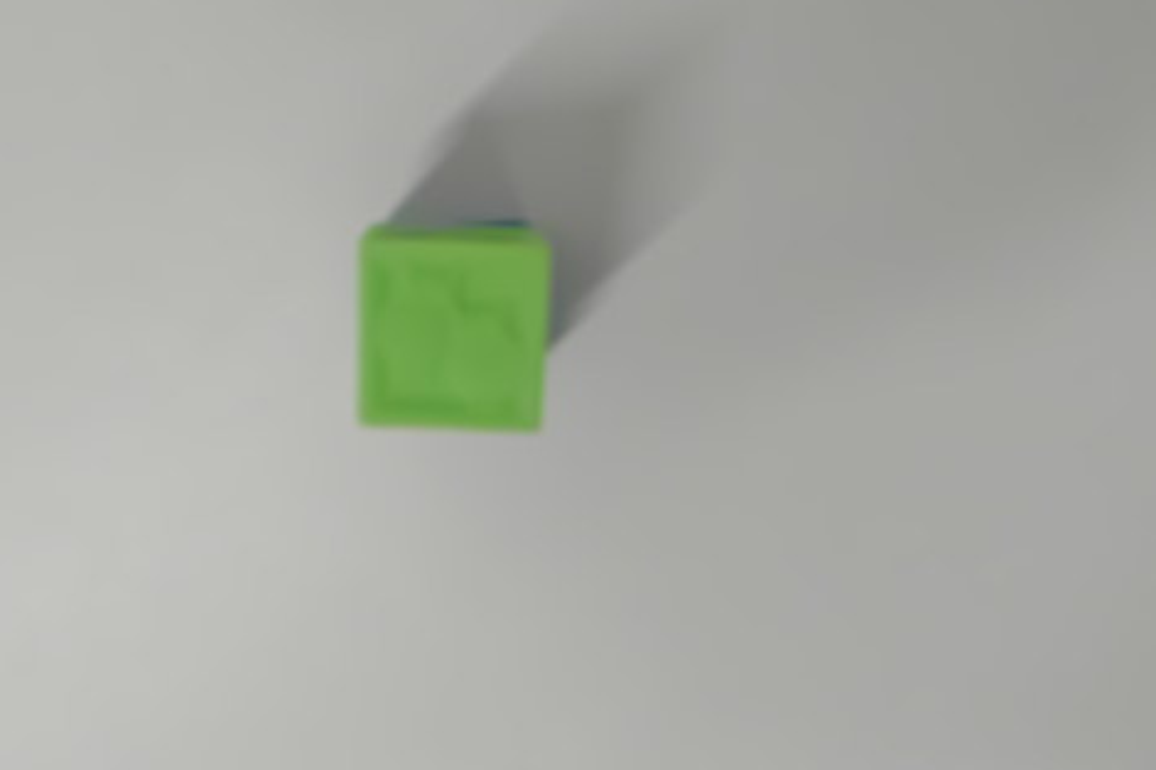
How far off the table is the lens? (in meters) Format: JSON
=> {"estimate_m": 0.458}
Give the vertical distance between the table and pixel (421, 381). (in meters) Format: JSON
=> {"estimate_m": 0.103}
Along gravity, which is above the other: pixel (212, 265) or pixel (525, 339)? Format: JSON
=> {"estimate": "pixel (525, 339)"}
